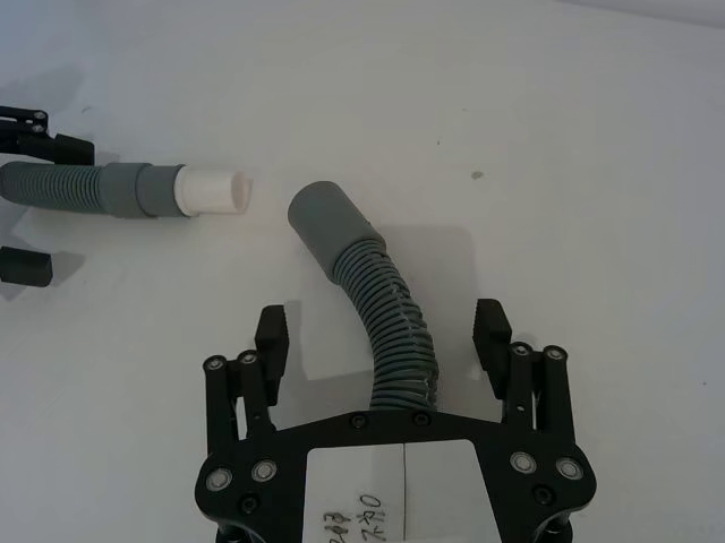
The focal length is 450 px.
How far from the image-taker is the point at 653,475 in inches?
5.21

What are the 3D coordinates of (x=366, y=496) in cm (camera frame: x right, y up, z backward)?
(0.0, -5.0, -9.8)

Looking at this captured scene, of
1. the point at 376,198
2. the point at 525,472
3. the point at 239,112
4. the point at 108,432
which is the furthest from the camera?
the point at 239,112

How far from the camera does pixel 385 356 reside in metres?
0.154

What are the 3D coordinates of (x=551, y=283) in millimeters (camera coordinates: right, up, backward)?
(70, -4, -166)

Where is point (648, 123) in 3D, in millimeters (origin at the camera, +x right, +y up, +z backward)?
(125, 65, -195)

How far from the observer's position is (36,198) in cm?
20.9

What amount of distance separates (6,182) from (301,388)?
7.04 inches

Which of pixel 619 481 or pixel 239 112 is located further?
pixel 239 112

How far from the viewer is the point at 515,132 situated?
0.203 meters

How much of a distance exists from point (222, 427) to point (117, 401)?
0.217 feet

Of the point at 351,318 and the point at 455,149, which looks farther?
the point at 455,149

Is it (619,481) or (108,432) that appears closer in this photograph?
(619,481)

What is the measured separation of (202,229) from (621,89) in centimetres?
20.5

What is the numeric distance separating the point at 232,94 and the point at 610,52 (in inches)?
7.77

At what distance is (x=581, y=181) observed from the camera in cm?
18.5

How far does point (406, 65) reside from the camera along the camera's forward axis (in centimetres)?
23.7

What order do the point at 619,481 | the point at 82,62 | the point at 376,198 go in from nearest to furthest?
the point at 619,481, the point at 376,198, the point at 82,62

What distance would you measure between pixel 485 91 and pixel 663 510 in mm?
185

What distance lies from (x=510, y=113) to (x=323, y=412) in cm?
15.9

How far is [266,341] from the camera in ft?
0.515

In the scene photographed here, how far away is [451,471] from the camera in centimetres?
10.3

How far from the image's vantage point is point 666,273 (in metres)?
0.161
